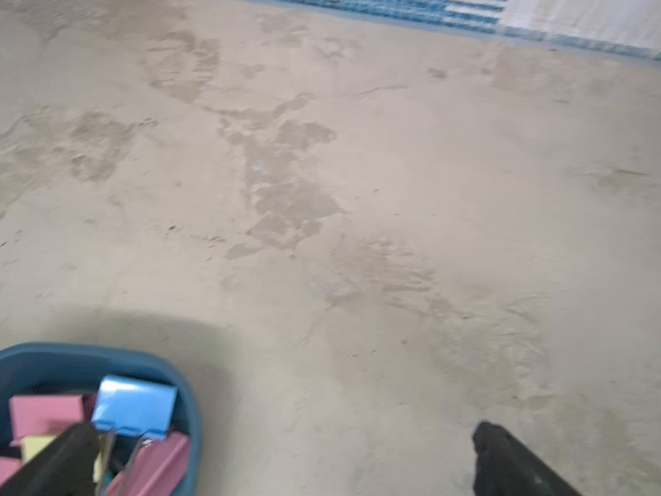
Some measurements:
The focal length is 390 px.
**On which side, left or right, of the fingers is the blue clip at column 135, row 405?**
The answer is left.

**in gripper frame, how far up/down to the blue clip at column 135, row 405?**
Shift 0.137 m down.

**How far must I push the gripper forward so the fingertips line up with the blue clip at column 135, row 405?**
0.129 m forward.

